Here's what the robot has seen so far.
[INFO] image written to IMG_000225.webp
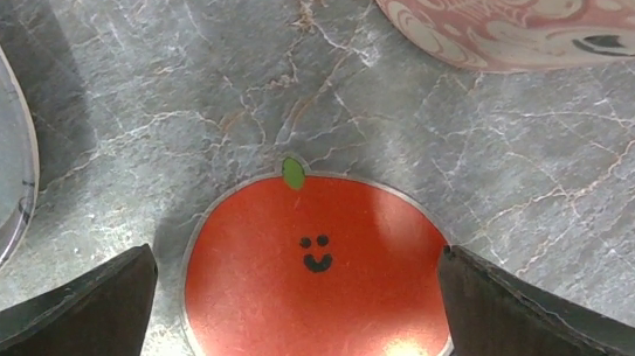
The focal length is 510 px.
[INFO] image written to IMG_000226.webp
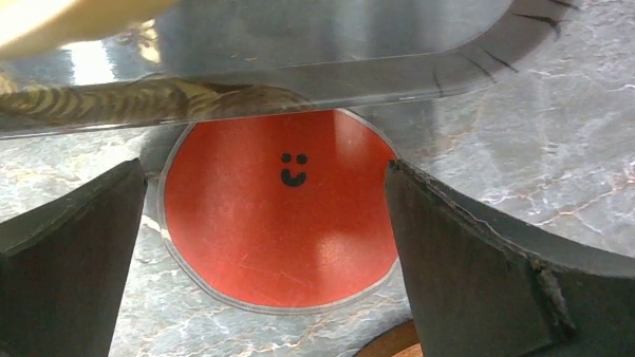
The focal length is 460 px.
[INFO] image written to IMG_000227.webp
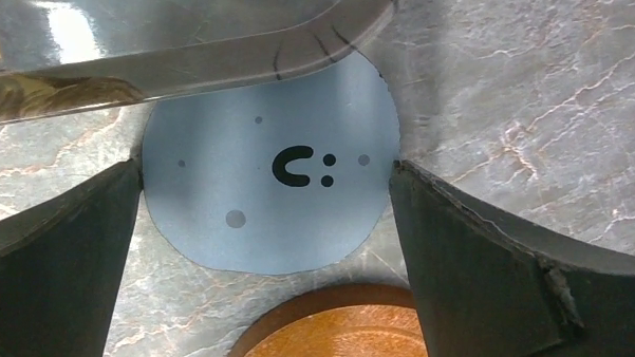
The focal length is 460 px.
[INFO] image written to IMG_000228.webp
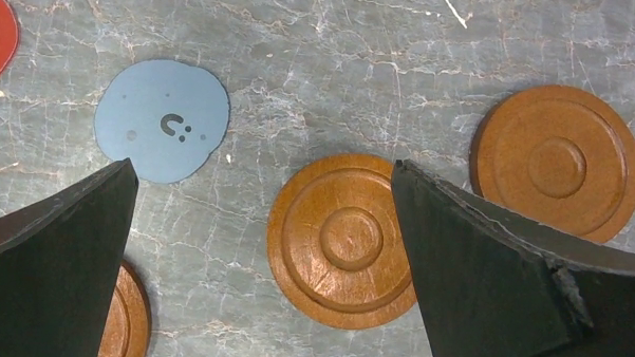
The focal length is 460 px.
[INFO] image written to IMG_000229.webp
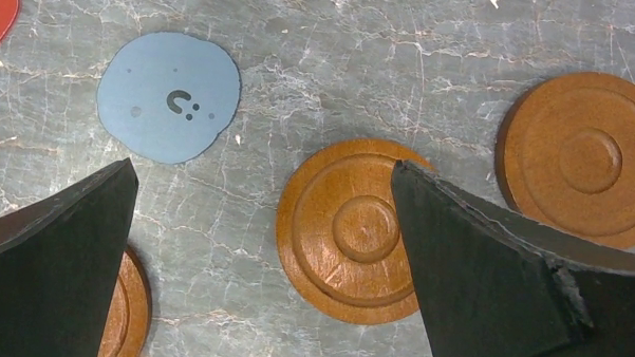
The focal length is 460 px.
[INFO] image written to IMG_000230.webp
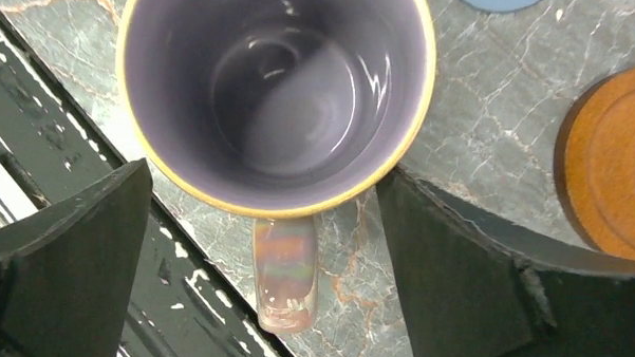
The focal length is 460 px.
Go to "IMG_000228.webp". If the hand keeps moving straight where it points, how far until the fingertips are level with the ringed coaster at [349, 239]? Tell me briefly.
It's 4.3 centimeters.
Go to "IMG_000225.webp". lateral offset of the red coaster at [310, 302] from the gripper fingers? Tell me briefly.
That's 0.5 centimeters to the right.
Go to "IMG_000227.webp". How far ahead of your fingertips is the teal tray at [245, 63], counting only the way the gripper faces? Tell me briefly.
1.2 centimeters ahead.
